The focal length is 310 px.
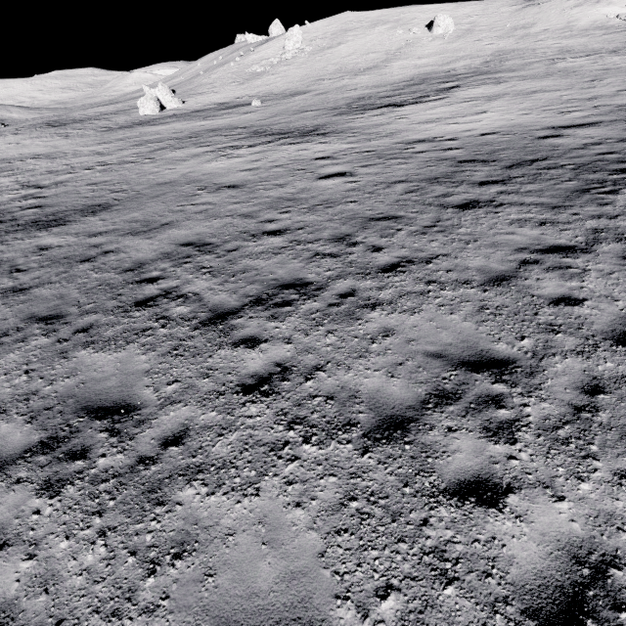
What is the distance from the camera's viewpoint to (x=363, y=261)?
7605mm

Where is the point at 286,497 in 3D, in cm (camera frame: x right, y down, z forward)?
(-31, 216, 366)

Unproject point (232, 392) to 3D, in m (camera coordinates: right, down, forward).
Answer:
(-1.28, 1.27, 4.97)

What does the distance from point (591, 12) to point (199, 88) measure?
2249 inches

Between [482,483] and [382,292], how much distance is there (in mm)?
3833

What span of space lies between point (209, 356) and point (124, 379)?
1496 millimetres

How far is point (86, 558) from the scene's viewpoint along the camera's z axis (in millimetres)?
3428

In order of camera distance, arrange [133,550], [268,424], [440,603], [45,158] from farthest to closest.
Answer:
[45,158] → [268,424] → [133,550] → [440,603]

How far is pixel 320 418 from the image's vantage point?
14.5ft

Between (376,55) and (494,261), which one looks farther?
(376,55)

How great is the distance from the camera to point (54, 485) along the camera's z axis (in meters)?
4.13

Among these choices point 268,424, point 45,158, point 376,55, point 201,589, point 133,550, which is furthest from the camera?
point 376,55

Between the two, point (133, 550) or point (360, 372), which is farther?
point (360, 372)

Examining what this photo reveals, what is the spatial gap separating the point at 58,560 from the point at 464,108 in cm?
2688

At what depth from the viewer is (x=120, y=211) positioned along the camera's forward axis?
1324 centimetres

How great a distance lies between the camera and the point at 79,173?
66.6 feet

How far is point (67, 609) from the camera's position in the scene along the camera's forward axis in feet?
10.2

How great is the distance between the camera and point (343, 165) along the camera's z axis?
47.0 ft

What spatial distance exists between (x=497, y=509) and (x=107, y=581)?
4148 mm

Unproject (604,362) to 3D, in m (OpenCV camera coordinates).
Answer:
(4.24, 0.72, 4.55)

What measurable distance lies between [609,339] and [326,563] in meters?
5.23

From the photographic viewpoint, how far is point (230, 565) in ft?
10.6

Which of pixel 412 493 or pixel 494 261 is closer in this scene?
pixel 412 493
